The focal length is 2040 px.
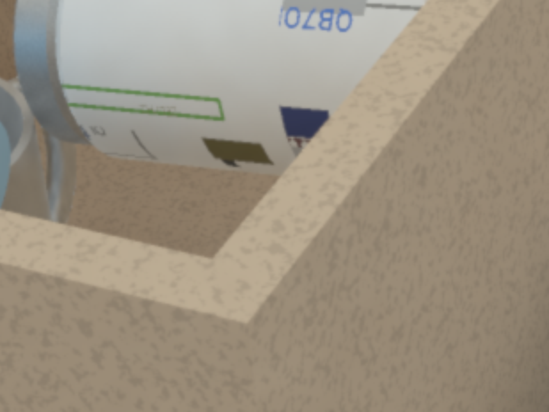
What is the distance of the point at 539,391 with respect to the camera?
0.472 metres

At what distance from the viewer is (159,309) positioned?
324 millimetres

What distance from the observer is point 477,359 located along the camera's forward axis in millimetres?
425

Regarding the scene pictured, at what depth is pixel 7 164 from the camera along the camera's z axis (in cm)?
54.8

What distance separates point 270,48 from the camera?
548mm

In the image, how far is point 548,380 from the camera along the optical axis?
477 mm

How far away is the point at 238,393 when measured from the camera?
1.071 ft
